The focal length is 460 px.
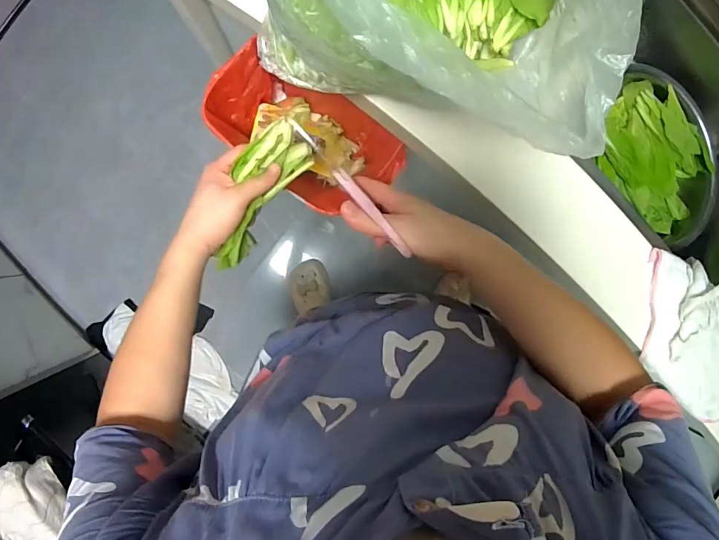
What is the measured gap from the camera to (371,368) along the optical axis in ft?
1.18

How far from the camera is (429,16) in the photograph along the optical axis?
0.37 m

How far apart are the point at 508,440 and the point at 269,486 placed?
0.486ft

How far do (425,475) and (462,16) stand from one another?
39.8 centimetres

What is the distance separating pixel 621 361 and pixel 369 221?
0.838ft

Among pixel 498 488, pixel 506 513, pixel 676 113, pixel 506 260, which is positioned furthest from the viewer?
pixel 676 113

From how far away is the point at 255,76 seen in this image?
0.60m

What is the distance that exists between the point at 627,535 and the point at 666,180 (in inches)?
27.63

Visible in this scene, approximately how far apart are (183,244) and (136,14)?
3.599 feet

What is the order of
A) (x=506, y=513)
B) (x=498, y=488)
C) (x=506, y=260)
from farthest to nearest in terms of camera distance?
(x=506, y=260)
(x=498, y=488)
(x=506, y=513)

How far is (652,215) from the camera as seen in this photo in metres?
0.68

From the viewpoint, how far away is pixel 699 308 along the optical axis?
0.48m

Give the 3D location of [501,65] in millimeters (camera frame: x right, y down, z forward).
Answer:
(142, -201, 402)

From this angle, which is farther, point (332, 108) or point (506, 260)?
point (332, 108)

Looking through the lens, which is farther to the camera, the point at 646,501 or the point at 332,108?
the point at 332,108

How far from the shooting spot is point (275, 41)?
419mm

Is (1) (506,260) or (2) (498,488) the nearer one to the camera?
(2) (498,488)

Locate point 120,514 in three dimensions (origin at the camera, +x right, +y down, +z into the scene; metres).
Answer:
(-0.148, 0.155, 0.226)

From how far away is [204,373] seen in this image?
1322 millimetres

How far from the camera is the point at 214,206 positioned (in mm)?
430

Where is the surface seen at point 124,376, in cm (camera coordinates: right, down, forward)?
(-21.3, 9.8, 36.5)

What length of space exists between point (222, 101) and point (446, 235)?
392 mm

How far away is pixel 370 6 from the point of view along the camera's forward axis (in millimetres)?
232
